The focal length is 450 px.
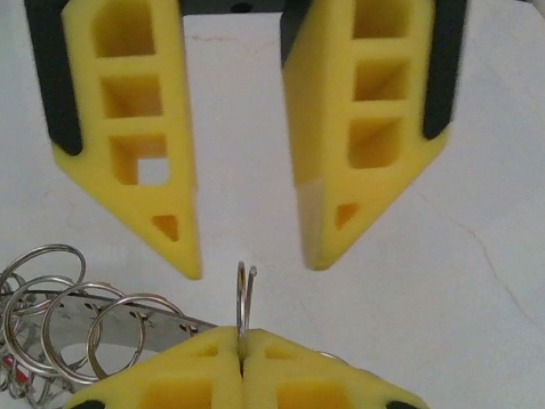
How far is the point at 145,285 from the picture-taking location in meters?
0.26

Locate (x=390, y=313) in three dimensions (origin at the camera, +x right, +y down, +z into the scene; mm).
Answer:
(77, 72, 304)

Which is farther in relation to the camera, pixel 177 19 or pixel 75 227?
pixel 75 227

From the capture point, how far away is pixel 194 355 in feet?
0.26

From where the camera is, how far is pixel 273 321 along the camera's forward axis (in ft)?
0.91

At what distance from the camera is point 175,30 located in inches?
3.04

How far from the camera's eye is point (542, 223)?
1.314ft

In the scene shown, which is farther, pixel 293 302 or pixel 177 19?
pixel 293 302

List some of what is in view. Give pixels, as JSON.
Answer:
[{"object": "keyring", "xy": [85, 315]}]

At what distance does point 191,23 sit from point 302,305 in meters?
0.29

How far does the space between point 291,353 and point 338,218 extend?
0.095 ft

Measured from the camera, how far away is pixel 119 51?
86 mm

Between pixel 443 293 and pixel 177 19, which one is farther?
pixel 443 293

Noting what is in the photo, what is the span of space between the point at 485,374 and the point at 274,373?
0.28 metres

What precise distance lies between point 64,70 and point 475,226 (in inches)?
14.21

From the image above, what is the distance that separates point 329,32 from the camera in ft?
0.27

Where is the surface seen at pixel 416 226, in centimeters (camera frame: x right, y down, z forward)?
(11.0, 1.7, 35.5)

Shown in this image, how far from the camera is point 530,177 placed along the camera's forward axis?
434 mm
